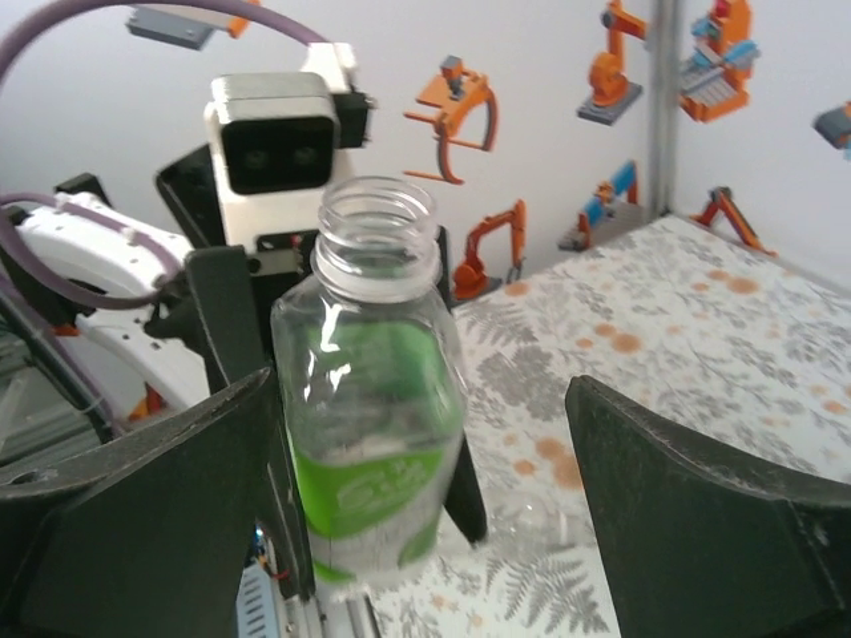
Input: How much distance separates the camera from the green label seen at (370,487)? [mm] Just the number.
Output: 147
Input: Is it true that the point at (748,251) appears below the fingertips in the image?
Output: no
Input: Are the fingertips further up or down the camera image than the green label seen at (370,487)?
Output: up
